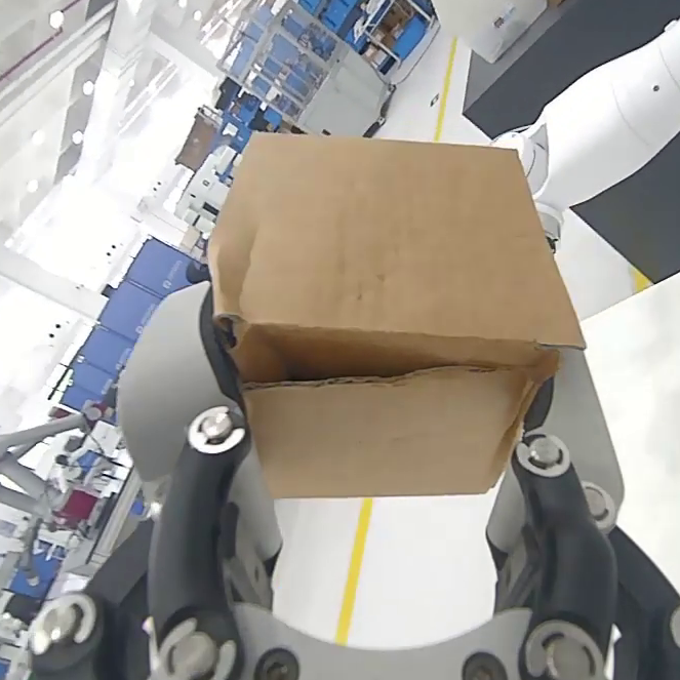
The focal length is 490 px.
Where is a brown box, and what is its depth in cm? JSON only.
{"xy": [394, 305], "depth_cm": 10.2}
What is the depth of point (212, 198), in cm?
470.0
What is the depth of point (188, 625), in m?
0.062
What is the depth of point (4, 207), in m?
7.086
